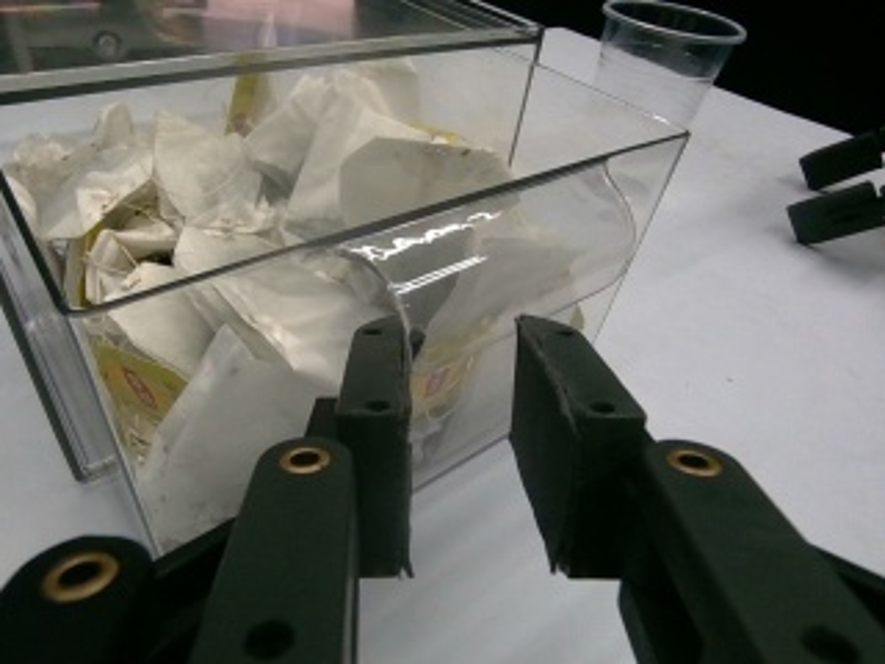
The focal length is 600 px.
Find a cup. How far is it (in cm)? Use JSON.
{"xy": [665, 42], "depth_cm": 28.7}
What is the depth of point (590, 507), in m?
0.076
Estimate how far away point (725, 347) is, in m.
0.256
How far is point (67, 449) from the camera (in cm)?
16.4
